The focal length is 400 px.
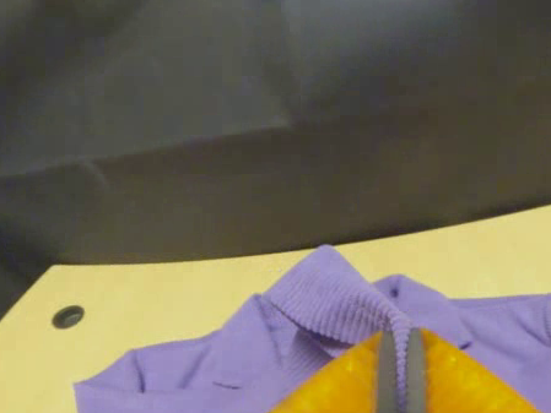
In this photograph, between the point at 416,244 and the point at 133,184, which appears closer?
the point at 416,244

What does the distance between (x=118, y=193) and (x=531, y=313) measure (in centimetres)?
56.1

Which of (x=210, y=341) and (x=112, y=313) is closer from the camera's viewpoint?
(x=210, y=341)

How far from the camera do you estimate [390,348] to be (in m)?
0.124

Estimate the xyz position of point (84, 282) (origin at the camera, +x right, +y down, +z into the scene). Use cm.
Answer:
(-33.4, 15.2, 60.2)

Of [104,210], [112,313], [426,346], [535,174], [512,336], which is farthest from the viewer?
[104,210]

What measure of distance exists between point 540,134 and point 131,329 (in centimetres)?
59.7

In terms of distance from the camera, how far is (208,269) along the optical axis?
568 millimetres

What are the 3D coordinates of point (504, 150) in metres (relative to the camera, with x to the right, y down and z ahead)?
(0.285, -0.077, 0.425)

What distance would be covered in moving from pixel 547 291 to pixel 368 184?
0.857ft

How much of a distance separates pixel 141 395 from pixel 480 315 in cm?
32.8

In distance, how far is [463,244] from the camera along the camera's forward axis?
0.438 metres

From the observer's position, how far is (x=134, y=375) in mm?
348

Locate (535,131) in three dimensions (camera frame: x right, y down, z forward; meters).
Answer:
(0.323, -0.102, 0.404)

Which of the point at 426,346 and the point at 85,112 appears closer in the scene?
the point at 426,346

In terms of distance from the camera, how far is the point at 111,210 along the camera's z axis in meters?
0.592

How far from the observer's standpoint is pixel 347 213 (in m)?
0.511

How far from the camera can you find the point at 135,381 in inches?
13.33

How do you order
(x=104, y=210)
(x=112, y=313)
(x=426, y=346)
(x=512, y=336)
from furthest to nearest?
(x=104, y=210) > (x=112, y=313) > (x=512, y=336) > (x=426, y=346)

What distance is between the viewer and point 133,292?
1.793ft

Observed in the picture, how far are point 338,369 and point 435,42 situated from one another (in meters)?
0.404

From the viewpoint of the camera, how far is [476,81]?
0.388 meters

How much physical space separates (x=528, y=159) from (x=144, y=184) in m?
0.534
